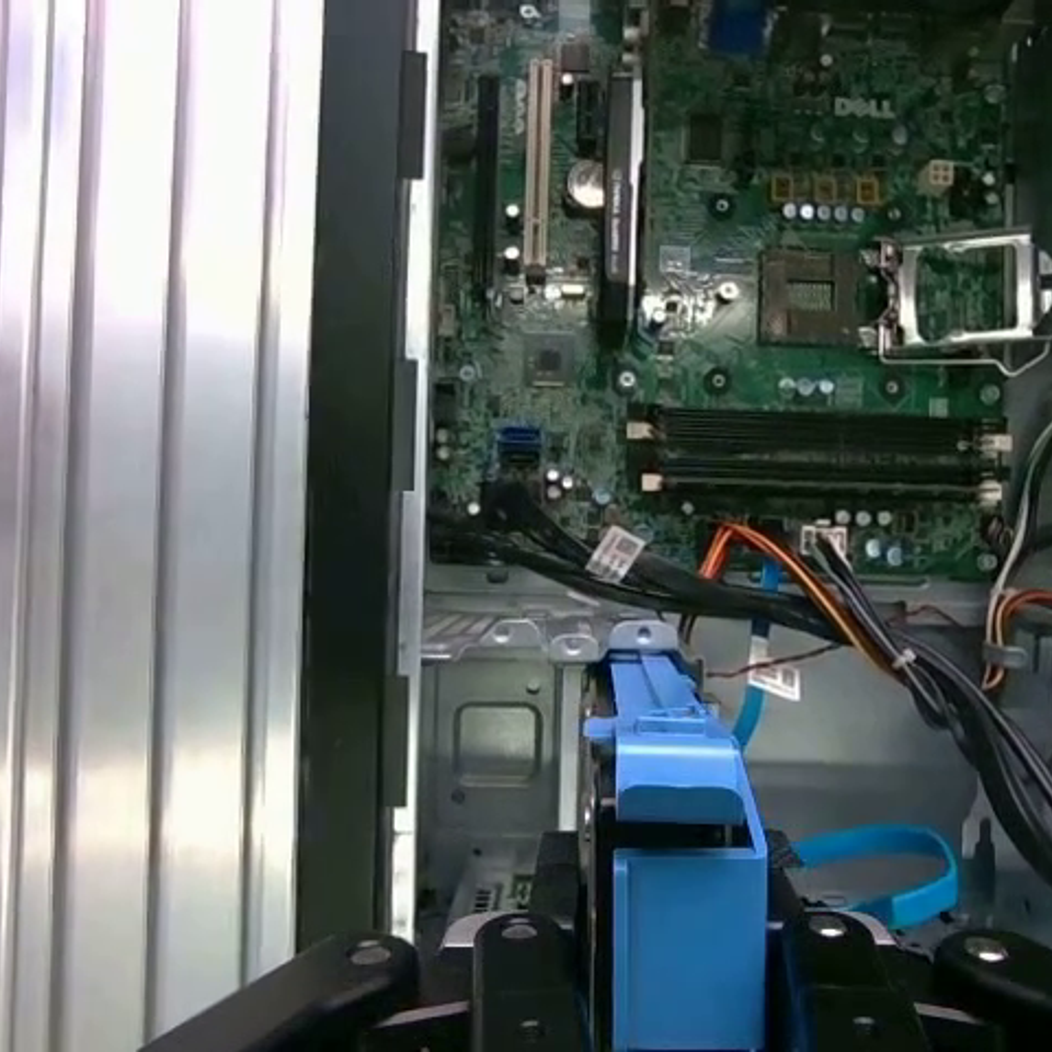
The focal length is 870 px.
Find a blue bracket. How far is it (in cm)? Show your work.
Location: (687, 904)
Opposite edges: (614, 857), (764, 845)
Size in pixels = √((764 - 614)² + (857 - 845)²) = 150 px
Physical size ≈ 2.1 cm
Distance = focal length × physical size / size in pixels = 870 × 2.1 / 150 = 12.2 cm
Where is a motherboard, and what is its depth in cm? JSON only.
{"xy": [678, 176], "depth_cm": 36.8}
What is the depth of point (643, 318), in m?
0.366
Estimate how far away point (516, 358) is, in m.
0.363
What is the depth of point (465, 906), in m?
0.344
